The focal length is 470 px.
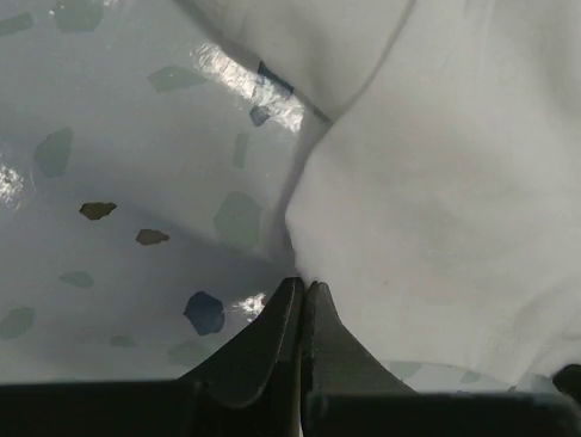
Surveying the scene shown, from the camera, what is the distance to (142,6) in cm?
12.2

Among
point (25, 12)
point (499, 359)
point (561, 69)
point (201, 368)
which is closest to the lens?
point (201, 368)

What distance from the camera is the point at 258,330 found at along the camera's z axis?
0.333ft

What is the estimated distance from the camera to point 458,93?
0.458ft

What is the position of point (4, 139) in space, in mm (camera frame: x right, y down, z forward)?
(-71, -20, 121)

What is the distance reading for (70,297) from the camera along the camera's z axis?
13.7 cm

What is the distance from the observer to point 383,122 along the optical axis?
5.46 inches

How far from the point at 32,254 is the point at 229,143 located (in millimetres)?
61

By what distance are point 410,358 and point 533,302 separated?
5.8cm

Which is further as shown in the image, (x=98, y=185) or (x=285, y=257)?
(x=285, y=257)

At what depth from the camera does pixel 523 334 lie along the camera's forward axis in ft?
0.626

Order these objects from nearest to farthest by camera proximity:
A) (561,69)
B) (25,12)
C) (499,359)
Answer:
(25,12) < (561,69) < (499,359)

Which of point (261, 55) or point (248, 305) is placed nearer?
point (261, 55)

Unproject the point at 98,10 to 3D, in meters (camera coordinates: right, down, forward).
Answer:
(-0.048, -0.052, 0.120)

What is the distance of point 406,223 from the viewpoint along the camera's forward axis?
0.526 ft

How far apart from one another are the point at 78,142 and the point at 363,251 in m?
0.094

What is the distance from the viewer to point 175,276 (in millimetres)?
145

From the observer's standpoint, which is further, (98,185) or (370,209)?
(370,209)

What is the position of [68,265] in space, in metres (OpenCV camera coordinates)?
(-0.061, 0.013, 0.134)

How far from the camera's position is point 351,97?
135 mm

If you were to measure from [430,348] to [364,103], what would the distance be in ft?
0.340

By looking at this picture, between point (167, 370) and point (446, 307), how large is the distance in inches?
4.15

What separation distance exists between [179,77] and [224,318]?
7.6 centimetres
